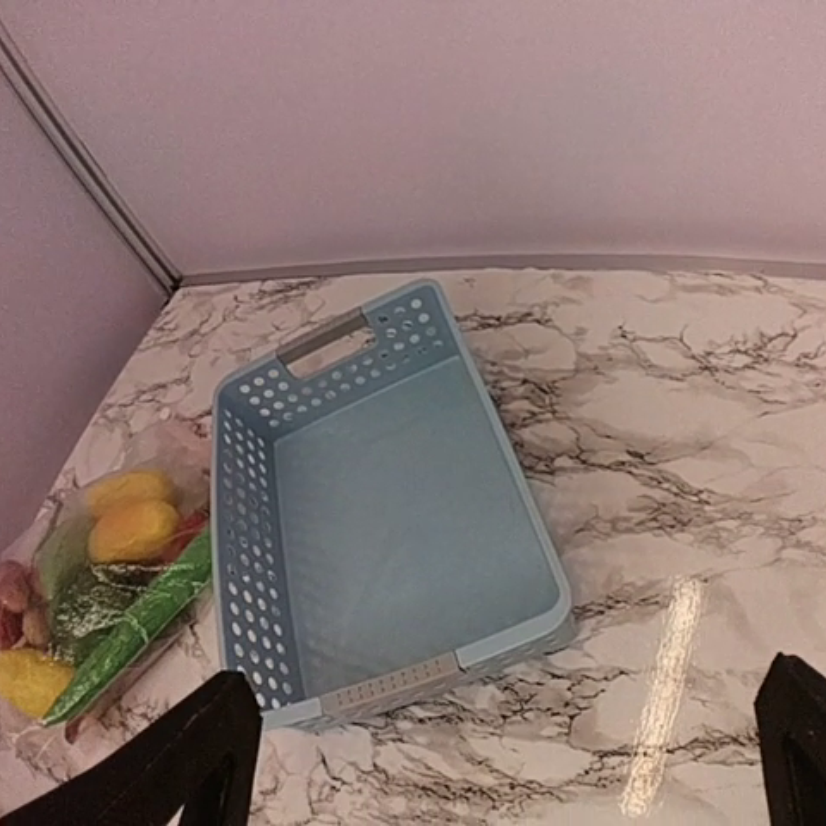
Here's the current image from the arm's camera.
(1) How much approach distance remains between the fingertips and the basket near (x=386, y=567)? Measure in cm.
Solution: 25.8 centimetres
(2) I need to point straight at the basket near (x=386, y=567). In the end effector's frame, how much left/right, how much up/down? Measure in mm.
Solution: left: 83 millimetres, down: 199 millimetres
